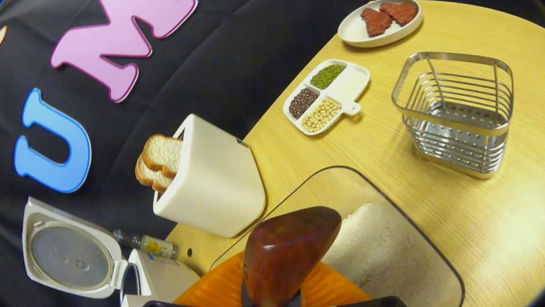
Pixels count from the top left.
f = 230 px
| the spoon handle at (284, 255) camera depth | 68 millimetres |
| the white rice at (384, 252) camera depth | 180 millimetres |
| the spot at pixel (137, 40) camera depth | 416 millimetres |
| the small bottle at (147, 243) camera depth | 458 millimetres |
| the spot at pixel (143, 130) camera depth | 527 millimetres |
